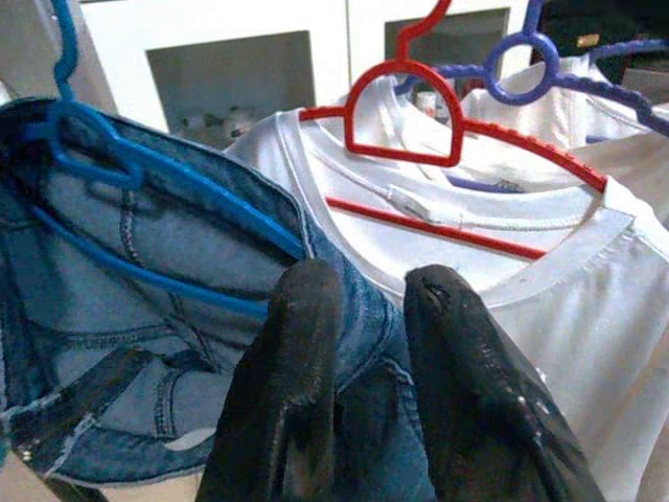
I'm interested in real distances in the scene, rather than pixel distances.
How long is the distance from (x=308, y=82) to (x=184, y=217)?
546 mm

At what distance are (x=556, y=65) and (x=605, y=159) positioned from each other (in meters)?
0.08

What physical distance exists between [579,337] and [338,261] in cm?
19.6

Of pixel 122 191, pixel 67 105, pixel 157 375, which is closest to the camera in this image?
pixel 67 105

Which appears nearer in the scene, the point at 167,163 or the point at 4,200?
the point at 167,163

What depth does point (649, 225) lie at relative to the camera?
22.2cm

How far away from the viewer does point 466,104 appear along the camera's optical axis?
0.39m

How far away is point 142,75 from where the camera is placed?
1.975 feet

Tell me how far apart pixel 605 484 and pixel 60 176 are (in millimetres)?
391

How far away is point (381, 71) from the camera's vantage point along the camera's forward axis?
24.8 centimetres

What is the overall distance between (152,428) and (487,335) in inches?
9.18

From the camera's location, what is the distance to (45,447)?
0.23 m

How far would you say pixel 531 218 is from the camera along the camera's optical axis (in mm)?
258

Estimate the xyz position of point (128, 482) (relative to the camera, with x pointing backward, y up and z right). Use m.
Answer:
(-0.208, -0.114, -0.103)

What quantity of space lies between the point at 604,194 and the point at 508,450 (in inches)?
8.41

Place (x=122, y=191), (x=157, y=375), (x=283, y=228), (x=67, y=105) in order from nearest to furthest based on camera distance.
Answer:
(x=283, y=228) < (x=67, y=105) < (x=122, y=191) < (x=157, y=375)

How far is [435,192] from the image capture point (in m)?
0.28

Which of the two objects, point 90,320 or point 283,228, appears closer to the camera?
point 283,228

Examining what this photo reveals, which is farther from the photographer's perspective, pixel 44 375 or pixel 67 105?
pixel 44 375

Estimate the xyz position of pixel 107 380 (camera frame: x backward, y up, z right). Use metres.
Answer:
(-0.275, -0.084, -0.150)

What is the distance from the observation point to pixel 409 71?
24.1 centimetres

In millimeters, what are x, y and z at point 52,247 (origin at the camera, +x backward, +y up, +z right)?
(-278, 2, -188)

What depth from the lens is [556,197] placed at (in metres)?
0.24
